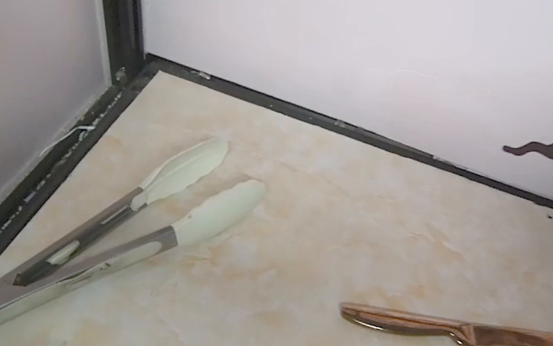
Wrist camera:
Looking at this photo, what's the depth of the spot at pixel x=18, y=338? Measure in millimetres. 335 millimetres.
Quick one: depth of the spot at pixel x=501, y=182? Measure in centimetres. 54.7 centimetres.
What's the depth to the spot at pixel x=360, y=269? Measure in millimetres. 409 millimetres.
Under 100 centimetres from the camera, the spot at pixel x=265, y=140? Yes.
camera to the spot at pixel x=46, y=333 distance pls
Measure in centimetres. 33.9 centimetres.
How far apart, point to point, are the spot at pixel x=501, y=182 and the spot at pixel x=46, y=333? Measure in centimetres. 49.5 centimetres.
